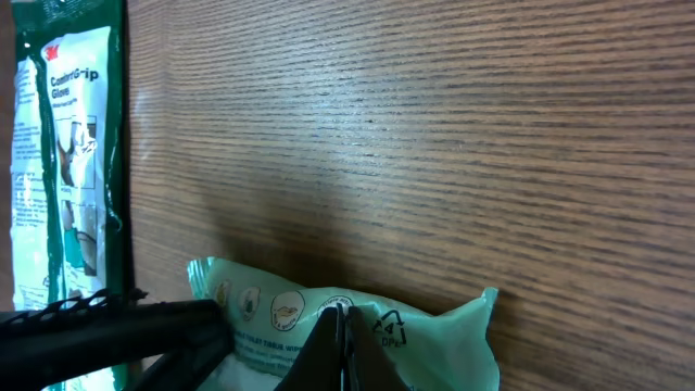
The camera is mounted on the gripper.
Query: Find out if the spot at [123, 290] is farther than 14 centimetres from the camera
Reply YES or NO.
Result: YES
Query: Estimate the distance between the camera and the spot at [137, 173].
Result: 18.6 centimetres
Query: Estimate the distance between the camera and the spot at [109, 27].
Result: 18.1 centimetres
Query: Compute the depth of the spot at [357, 212] in camera coordinates.
Result: 11.5 centimetres
